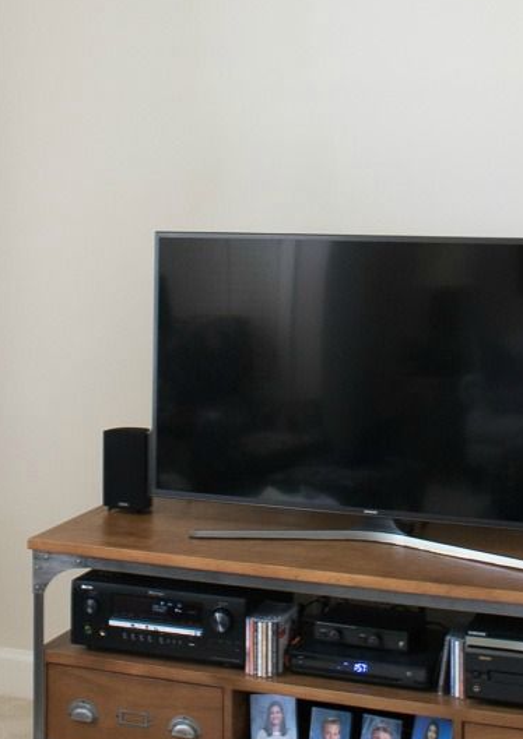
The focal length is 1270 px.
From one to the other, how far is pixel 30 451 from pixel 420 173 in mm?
1379

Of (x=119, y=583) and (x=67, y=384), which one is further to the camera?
(x=67, y=384)

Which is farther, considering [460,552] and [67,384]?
[67,384]

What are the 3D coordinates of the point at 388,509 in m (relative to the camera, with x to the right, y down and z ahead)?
(0.29, 0.32, 2.91)

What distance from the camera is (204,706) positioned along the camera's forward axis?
2899 millimetres

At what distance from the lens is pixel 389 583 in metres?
2.68

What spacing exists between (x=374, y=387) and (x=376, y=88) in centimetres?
83

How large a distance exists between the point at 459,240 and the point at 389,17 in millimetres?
744

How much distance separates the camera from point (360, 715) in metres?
2.98

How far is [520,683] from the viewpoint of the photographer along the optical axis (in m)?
2.65

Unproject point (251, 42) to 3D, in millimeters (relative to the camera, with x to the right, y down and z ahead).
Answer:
(-27, -860, 3347)

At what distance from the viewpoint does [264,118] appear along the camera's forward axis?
3.35 m

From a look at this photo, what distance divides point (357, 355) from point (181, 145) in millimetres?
897

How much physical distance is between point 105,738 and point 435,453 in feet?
3.36

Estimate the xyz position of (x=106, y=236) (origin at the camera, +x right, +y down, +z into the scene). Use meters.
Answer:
(-0.43, -0.37, 3.54)

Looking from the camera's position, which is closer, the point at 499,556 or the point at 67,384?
the point at 499,556

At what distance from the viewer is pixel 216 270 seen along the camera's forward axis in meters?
3.01

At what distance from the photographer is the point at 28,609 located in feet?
12.2

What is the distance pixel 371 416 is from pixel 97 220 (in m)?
1.09

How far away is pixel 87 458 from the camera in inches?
142

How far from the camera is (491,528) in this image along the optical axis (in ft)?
9.92
